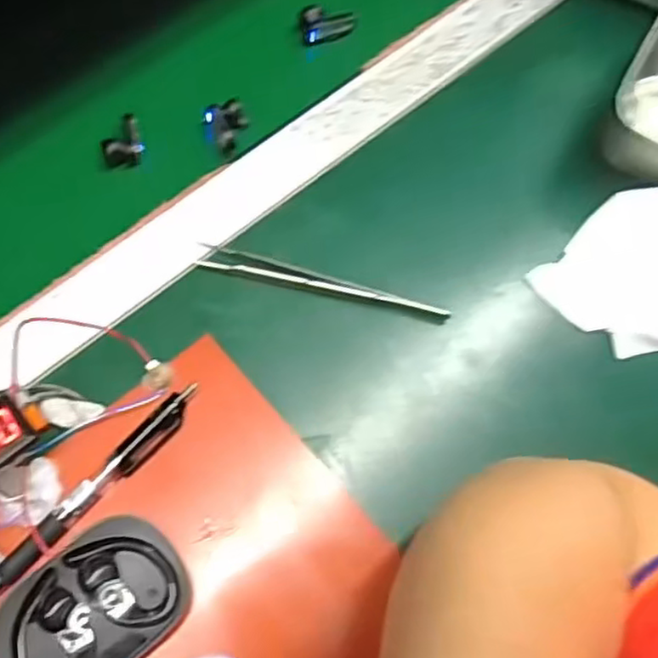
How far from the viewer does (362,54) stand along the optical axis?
0.48 m

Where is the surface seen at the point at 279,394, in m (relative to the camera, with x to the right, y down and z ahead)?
(-0.032, 0.041, 0.416)

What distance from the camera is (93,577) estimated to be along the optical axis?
0.982 feet

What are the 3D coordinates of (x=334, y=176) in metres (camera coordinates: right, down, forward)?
(0.001, -0.096, 0.445)

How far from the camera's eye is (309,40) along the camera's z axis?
0.47 metres

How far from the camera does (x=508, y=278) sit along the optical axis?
0.42m

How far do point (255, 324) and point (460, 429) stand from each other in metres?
0.13

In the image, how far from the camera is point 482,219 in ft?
1.44

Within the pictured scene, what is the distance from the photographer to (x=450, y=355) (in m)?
0.40

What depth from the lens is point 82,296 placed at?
1.265 feet

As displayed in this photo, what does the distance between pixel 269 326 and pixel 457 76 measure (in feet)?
0.68

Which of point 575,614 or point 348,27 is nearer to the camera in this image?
point 575,614

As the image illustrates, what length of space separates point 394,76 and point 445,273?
0.14 meters

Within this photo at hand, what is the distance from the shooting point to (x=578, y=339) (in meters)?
0.41

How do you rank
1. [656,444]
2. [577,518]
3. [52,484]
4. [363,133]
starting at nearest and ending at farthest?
[577,518] < [52,484] < [656,444] < [363,133]

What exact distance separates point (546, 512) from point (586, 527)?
0.049 feet

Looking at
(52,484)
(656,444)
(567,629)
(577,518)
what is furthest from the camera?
(656,444)

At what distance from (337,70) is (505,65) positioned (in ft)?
0.36

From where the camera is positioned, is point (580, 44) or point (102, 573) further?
point (580, 44)

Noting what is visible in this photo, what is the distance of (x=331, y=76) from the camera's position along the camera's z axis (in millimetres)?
469

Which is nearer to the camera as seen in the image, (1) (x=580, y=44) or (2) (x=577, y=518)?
(2) (x=577, y=518)

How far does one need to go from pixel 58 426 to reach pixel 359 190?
0.769 ft

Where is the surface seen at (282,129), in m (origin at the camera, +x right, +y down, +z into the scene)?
(-0.032, -0.128, 0.450)
